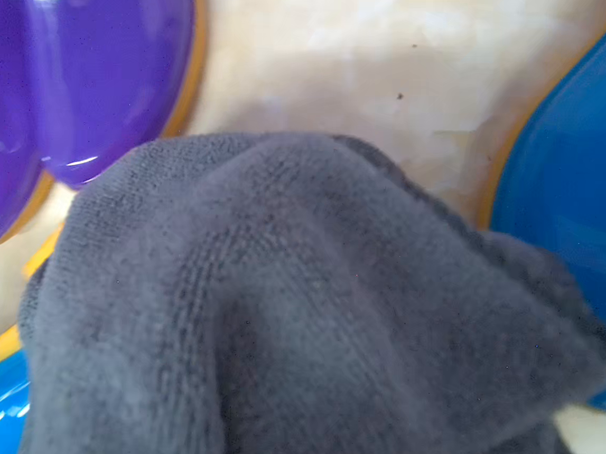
What is the true 3D distance from the surface at (x=438, y=36) to the surface at (x=224, y=106)? Give it in centimeters. Answer in a sentence.
The vector from the surface at (x=438, y=36) to the surface at (x=224, y=106) has a length of 11.0 centimeters.
depth of the surface at (x=354, y=57)
Give it in centimeters. Answer in a sentence.
Measured from the camera, the surface at (x=354, y=57) is 19.1 centimeters away.
Estimate how far the surface at (x=599, y=421) lies from the surface at (x=478, y=122) in the physical scene. Give it in centimeters. Answer in a sentence.
The surface at (x=599, y=421) lies at a distance from the surface at (x=478, y=122) of about 12.2 centimeters.
